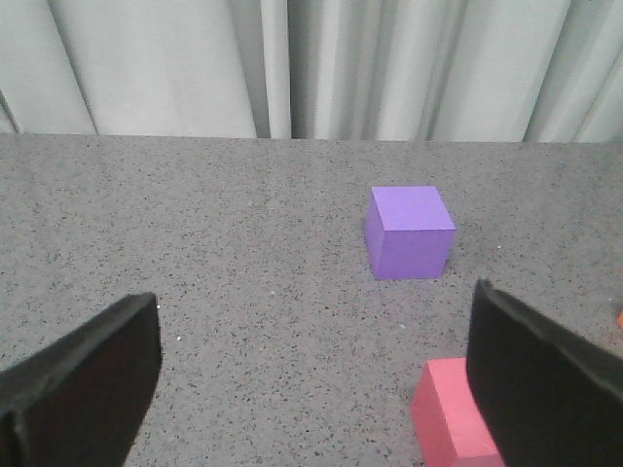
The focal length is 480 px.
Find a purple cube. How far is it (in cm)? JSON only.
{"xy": [410, 226], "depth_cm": 39.8}
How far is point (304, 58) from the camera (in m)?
0.579
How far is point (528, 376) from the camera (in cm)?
8.4
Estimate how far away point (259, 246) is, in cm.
45.7
